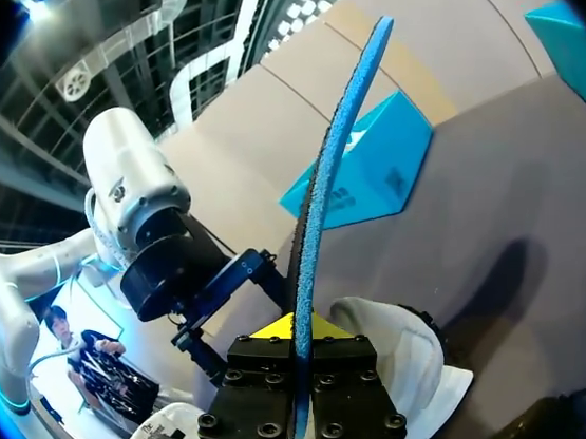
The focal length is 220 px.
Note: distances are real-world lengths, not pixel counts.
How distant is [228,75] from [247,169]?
4321mm

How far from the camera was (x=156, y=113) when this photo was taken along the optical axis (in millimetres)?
4254

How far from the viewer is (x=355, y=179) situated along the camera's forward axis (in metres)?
0.38

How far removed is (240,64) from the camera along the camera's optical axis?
438.0 centimetres

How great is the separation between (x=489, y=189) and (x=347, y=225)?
0.34 metres

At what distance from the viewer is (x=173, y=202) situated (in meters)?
0.19

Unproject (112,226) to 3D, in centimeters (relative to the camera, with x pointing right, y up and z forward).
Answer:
(-17.2, -0.3, 16.0)

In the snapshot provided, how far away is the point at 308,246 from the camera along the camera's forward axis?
7.9 cm

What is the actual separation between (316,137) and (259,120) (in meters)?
0.53

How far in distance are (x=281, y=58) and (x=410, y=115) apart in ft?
6.06

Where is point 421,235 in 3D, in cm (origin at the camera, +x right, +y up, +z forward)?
(18.0, -2.1, 27.3)

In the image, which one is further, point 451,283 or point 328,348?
point 451,283

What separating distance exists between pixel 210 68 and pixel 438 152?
19.363 ft

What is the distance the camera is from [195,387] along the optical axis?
19.33 inches

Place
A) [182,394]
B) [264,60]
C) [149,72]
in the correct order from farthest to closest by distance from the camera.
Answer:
[149,72] > [264,60] > [182,394]

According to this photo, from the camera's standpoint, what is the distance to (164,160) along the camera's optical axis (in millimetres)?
207

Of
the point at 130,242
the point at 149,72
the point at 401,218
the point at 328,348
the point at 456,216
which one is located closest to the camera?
the point at 328,348

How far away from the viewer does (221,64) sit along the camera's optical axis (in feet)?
14.25

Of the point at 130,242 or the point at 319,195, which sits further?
the point at 130,242

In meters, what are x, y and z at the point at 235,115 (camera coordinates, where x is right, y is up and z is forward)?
(-0.506, 0.920, 1.766)

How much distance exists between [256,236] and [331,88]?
1.50 metres

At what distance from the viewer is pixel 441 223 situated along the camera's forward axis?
9.99 inches

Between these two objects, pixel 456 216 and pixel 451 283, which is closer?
pixel 451 283
